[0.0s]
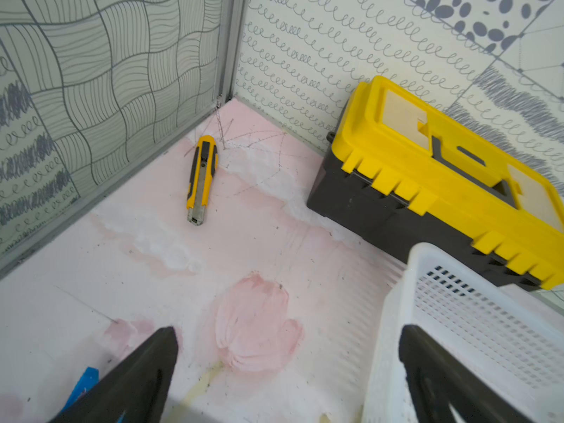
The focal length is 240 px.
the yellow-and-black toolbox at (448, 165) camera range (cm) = 28
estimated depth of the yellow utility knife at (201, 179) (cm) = 37
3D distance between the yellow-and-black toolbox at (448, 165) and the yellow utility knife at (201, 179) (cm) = 34
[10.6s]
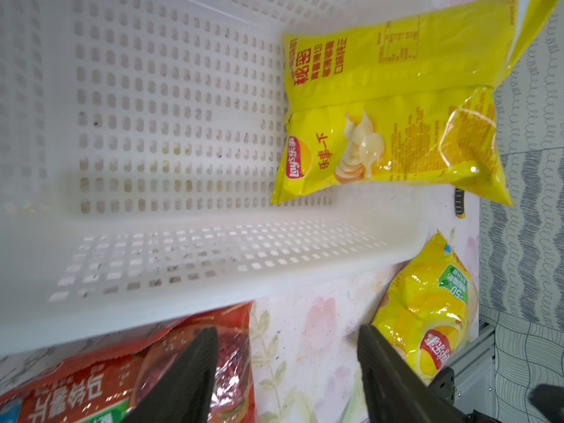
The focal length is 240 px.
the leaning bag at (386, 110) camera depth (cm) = 19
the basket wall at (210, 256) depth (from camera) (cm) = 18
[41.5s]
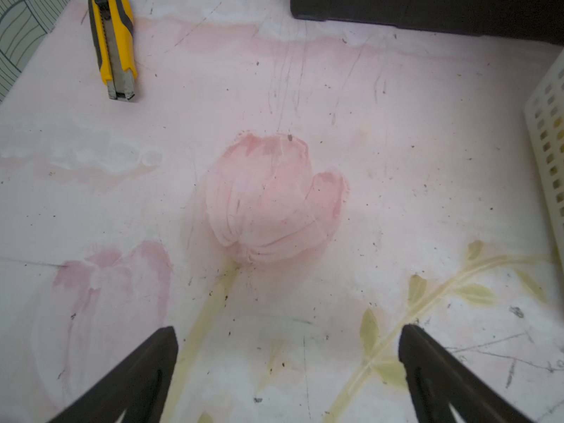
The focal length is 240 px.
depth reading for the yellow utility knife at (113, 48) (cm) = 22
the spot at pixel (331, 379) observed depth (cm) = 15
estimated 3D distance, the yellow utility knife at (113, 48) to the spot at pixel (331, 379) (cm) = 32
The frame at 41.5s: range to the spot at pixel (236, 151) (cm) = 20
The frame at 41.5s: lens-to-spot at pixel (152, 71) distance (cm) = 23
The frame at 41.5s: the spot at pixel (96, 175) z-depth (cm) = 19
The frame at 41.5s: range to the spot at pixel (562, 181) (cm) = 17
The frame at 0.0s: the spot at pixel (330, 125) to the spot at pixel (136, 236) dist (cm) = 38
